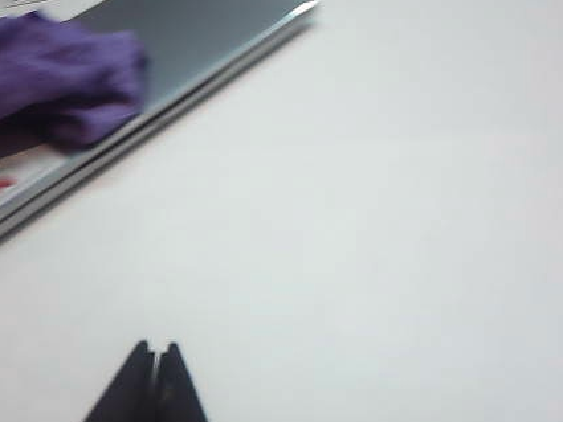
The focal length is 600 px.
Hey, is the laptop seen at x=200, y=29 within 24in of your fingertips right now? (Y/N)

Y

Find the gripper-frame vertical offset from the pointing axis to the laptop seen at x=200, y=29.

down 4.0in

